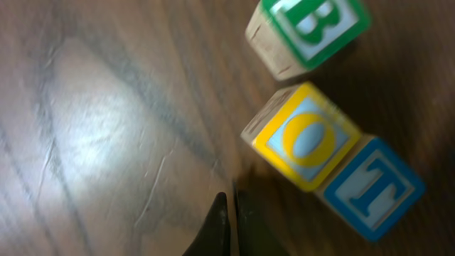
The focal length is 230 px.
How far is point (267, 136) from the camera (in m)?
0.081
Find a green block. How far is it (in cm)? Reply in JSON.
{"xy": [318, 25], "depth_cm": 7.9}
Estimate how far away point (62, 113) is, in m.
0.105
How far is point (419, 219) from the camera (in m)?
0.120
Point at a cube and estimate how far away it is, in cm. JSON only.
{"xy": [370, 190], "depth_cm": 8.5}
